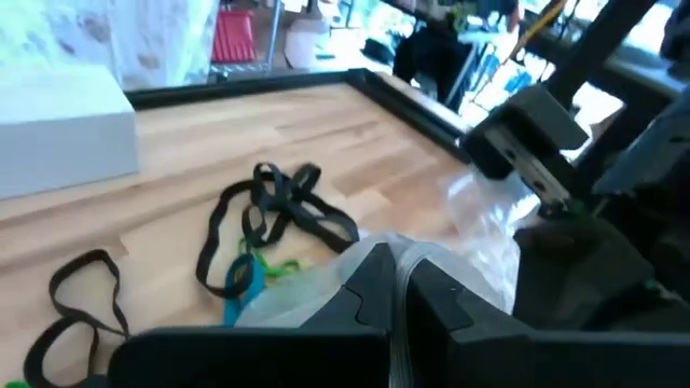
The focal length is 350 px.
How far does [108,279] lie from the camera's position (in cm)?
29.9

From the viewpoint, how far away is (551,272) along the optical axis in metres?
0.16

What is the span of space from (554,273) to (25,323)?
352mm

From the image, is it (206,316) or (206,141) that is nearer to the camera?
(206,316)

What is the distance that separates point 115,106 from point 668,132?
430mm

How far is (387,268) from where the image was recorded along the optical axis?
0.269 ft

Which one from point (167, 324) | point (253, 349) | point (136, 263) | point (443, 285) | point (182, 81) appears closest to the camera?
point (253, 349)

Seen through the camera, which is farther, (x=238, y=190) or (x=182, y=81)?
(x=182, y=81)

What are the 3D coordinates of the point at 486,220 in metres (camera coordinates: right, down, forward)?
(0.209, 0.035, 0.527)

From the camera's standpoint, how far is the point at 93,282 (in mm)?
293

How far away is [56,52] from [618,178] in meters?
1.60

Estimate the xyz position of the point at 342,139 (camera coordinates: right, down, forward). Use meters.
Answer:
(-0.010, -0.098, 0.593)

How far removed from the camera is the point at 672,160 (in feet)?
0.50

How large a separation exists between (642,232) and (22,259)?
0.43 meters

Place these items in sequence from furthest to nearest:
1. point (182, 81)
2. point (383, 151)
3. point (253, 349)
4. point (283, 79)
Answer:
point (182, 81)
point (283, 79)
point (383, 151)
point (253, 349)

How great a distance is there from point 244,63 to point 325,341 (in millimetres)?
2063

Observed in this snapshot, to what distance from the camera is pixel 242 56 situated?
184.8 cm

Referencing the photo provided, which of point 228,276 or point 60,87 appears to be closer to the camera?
point 228,276

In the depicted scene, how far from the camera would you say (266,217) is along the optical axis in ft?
1.33

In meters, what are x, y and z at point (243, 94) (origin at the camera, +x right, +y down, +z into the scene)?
(-0.186, -0.182, 0.616)

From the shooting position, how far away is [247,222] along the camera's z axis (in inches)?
14.00

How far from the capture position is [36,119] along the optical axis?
0.30m

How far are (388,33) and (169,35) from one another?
2510 mm
